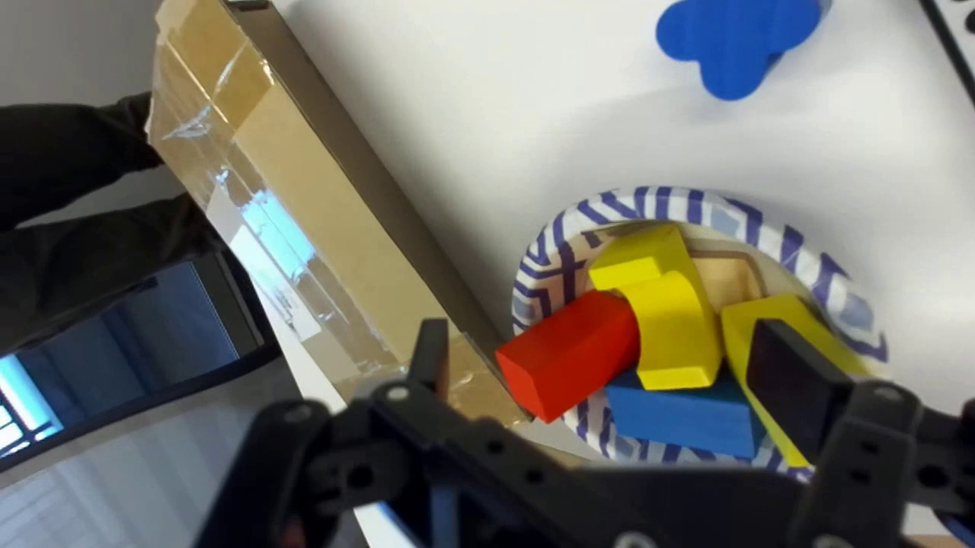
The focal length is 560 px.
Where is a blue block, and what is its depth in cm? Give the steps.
Position in the image: (686, 418)
Endpoints: (604, 391), (757, 417)
Span in the image = sqrt((757 - 604)^2 + (417 - 391)^2) = 155 px
True span: about 6.2 cm
Depth = focal length * true span / span in the image = 560 * 6.2 / 155 = 22.4 cm
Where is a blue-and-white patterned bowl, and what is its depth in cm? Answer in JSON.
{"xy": [663, 202], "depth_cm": 19.6}
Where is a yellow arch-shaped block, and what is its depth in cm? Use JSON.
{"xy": [678, 335], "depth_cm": 22.8}
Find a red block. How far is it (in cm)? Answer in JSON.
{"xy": [571, 353], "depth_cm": 23.1}
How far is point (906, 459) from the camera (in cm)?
8.9
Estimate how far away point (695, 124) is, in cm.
21.8
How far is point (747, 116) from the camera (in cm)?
20.7
